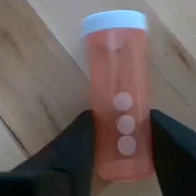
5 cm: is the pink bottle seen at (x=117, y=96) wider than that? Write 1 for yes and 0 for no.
0

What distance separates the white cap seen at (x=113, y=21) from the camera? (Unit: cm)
Approximately 9.2 cm.

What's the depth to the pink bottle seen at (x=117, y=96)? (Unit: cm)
It's 9.2 cm away.

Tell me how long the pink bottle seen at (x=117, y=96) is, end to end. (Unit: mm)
It's 62 mm long.

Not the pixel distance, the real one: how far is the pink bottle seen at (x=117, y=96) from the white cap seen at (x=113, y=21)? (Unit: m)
That's roughly 0.028 m.

